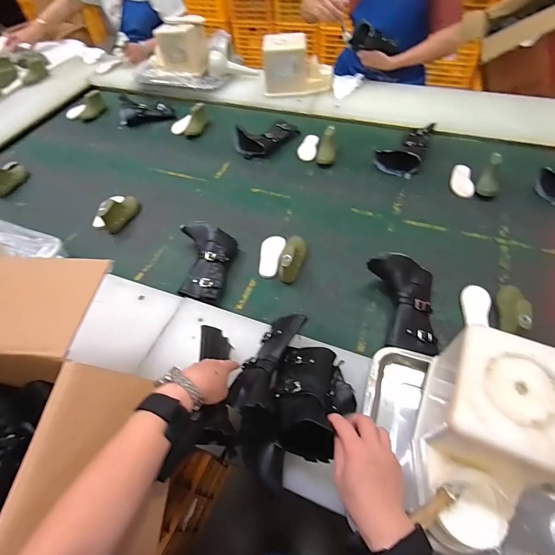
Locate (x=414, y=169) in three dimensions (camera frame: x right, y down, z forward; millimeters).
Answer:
(405, -318, 1000)

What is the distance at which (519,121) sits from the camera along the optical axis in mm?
1123

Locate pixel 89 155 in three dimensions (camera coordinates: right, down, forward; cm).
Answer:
(-66.6, -43.1, 119.7)

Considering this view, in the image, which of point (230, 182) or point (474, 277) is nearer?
point (474, 277)

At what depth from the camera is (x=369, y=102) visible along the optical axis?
1181 mm

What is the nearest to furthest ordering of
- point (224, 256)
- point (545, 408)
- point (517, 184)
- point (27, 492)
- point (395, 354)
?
1. point (27, 492)
2. point (545, 408)
3. point (395, 354)
4. point (224, 256)
5. point (517, 184)

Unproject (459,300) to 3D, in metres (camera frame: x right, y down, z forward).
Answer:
(0.387, 0.048, 0.718)

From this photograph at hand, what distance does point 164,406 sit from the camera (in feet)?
1.18

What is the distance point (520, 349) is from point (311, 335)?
36.2cm

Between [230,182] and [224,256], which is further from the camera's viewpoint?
[230,182]

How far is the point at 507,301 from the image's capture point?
65.8 cm

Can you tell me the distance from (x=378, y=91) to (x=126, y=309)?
44.42 inches

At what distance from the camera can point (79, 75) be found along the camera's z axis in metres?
1.48

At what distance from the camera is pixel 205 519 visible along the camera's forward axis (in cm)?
111.8

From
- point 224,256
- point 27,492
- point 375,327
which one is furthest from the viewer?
point 224,256

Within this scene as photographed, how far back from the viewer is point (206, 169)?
42.54 inches

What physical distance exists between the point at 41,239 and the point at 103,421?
64.1 centimetres

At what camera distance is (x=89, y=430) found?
383 mm

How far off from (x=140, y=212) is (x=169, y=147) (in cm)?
33.8

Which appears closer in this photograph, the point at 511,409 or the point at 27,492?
the point at 27,492

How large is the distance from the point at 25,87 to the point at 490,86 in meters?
1.88

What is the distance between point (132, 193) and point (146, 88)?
2.087ft

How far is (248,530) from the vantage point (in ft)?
3.62
